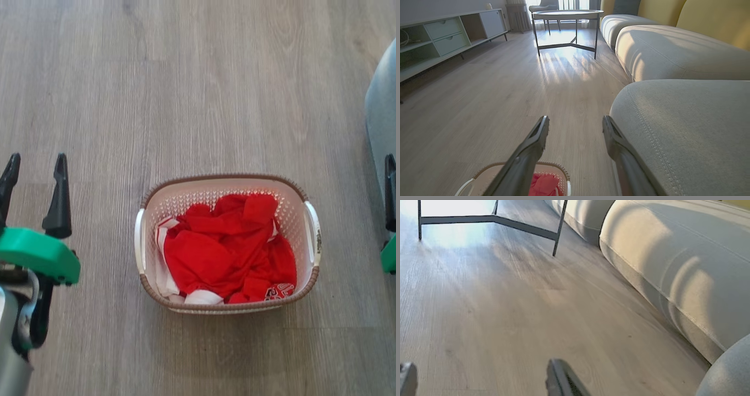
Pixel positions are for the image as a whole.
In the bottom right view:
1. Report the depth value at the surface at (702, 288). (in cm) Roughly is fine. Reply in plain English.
The surface at (702, 288) sits 109 cm from the camera.
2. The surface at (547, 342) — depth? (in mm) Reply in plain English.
The surface at (547, 342) is at a depth of 1035 mm.
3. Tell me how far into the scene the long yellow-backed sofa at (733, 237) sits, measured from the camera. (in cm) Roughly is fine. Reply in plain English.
The depth of the long yellow-backed sofa at (733, 237) is 112 cm.
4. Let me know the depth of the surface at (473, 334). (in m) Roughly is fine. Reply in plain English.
The surface at (473, 334) is at a depth of 0.98 m.
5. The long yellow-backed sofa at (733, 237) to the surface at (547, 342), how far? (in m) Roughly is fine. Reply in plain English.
The estimated distance from the surface at (547, 342) to the long yellow-backed sofa at (733, 237) is 0.63 m.
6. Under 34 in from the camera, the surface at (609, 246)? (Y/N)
N
